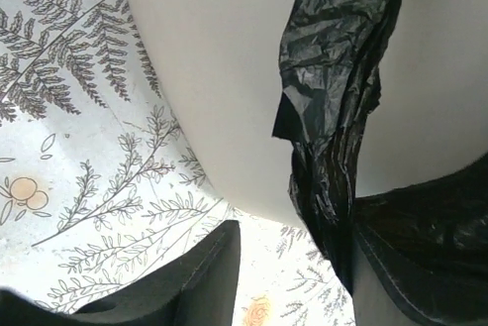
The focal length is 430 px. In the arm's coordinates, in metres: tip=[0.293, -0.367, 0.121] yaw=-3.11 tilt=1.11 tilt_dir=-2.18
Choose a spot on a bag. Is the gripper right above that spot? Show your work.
Bag: at (335, 127)
Spot straight below the gripper: (134, 197)
Gap right in the image ≈ -0.020 m (measured in the arm's xy plane; from this camera angle, the point appears right of the landing spot)
Gap up in the image ≈ 0.033 m
Image right, in the arm's axes = (cos(yaw), sin(yaw)) = (cos(-3.11), sin(-3.11)) = (-1.000, -0.032)
Image up, in the arm's axes = (-sin(yaw), cos(yaw)) = (0.032, -1.000)
Move = gap right · image right + gap up · image up = -0.020 · (-1.000, -0.032) + 0.033 · (0.032, -1.000) = (0.021, -0.032) m
New position = tip + move = (0.293, -0.367) + (0.021, -0.032) = (0.314, -0.399) m
Length of the move = √(0.021² + (-0.032)²) = 0.038 m
Lined up (within 0.02 m)? 0.038 ≥ 0.02, so no
